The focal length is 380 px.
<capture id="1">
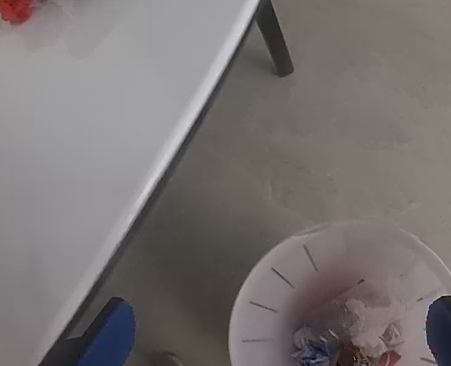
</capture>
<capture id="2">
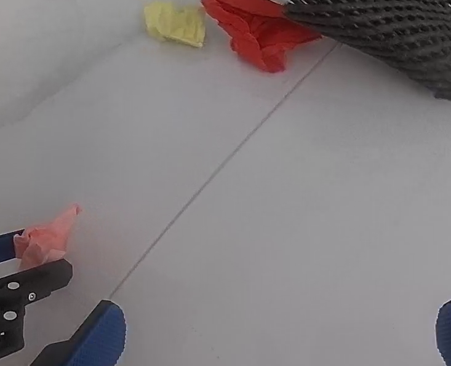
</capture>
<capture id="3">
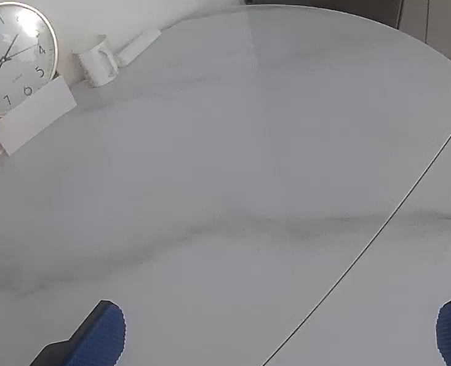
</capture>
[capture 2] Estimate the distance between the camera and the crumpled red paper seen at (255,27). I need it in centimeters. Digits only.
25.3

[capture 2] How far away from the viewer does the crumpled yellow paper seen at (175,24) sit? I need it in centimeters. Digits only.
30.0

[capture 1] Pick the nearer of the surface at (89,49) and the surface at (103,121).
surface at (103,121)

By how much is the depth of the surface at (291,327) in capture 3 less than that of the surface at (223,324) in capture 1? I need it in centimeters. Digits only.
54.9

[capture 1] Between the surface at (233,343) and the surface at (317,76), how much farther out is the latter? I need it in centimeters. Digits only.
72.9

